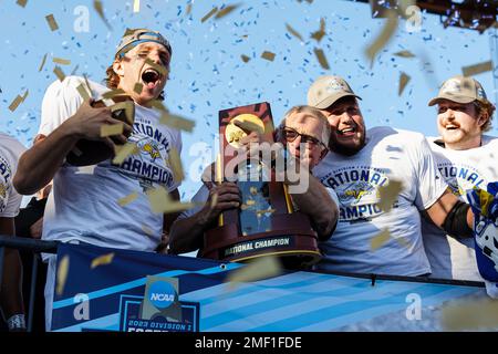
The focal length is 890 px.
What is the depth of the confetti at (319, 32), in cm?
349.0
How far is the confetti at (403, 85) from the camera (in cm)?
353.9
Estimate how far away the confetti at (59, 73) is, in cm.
383.6
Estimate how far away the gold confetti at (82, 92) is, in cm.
390.6
